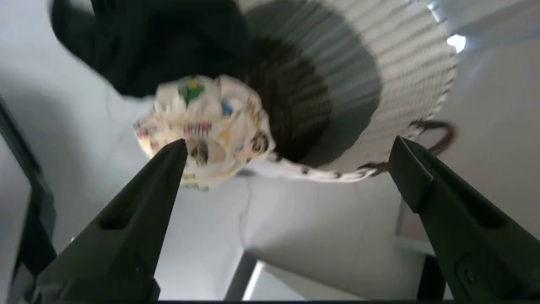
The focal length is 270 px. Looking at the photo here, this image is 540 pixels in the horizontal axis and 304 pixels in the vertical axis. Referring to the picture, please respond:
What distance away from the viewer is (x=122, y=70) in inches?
9.59

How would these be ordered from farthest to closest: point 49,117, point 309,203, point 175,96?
point 309,203, point 49,117, point 175,96

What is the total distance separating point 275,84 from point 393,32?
337mm

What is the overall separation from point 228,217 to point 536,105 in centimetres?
102.8

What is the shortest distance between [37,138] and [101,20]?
0.499 metres

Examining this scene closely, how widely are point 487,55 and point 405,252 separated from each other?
0.830 metres

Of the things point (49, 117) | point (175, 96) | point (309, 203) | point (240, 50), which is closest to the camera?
point (175, 96)

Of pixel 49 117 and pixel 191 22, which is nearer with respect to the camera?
pixel 191 22

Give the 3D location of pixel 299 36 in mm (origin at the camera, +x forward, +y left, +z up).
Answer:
(643, -74, 270)

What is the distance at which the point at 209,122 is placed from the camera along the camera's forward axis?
0.229 metres

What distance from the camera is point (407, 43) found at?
549mm

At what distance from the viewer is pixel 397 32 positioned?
542mm

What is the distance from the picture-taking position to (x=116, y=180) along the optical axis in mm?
632

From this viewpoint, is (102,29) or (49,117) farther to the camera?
(49,117)

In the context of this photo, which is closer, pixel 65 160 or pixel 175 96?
pixel 175 96

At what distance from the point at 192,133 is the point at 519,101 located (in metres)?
1.135

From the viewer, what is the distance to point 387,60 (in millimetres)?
595

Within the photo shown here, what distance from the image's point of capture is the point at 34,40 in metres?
0.582

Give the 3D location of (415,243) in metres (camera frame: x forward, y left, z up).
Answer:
(0.958, -0.523, -0.331)

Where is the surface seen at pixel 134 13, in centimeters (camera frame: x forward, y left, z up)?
(21.5, 10.7, 10.9)

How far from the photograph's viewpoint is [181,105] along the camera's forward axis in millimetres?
235

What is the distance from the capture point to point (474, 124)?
0.975 m

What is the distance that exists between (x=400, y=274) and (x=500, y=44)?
0.947 metres
